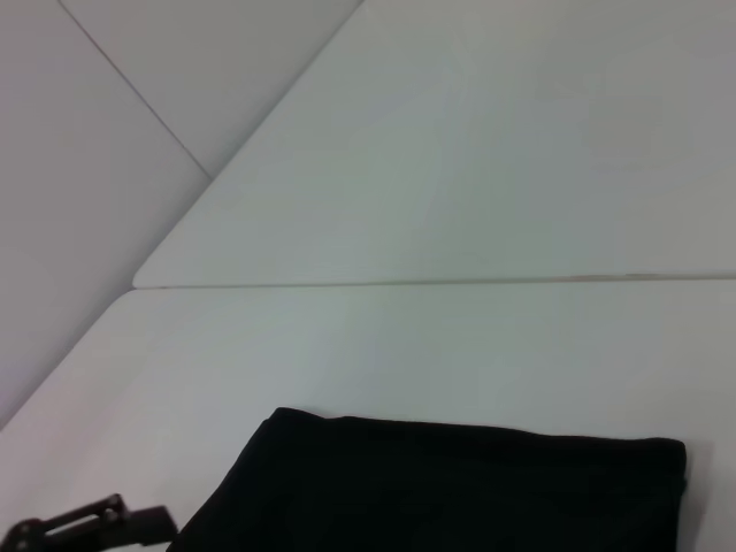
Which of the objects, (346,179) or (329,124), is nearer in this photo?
(346,179)

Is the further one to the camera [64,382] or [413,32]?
[413,32]

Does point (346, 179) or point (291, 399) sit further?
point (346, 179)

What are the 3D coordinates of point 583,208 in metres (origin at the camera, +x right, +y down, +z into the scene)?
(0.132, -0.044, 0.443)

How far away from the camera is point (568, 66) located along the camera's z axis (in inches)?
22.95

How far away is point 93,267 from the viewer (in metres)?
0.774

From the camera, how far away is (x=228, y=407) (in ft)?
1.653

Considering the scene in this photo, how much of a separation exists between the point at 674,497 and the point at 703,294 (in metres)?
0.112

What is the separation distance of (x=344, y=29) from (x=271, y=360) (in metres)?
0.654

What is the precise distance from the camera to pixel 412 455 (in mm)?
371

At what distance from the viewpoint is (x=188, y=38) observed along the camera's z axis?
0.850 meters

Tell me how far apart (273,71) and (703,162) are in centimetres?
65.9

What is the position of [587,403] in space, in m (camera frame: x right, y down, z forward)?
(0.103, 0.060, 0.339)

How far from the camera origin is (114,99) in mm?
787

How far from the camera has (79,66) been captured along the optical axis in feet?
2.489

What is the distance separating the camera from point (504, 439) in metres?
0.346

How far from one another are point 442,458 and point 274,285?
0.279 meters

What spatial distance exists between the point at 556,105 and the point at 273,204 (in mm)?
304

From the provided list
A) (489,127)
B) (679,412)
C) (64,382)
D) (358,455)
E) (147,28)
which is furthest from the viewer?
(147,28)

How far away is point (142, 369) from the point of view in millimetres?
622

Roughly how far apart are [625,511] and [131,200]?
668 millimetres

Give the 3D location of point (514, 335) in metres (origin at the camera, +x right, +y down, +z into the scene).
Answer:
(0.080, 0.032, 0.397)

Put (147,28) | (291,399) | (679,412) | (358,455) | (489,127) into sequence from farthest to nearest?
(147,28) → (489,127) → (291,399) → (358,455) → (679,412)
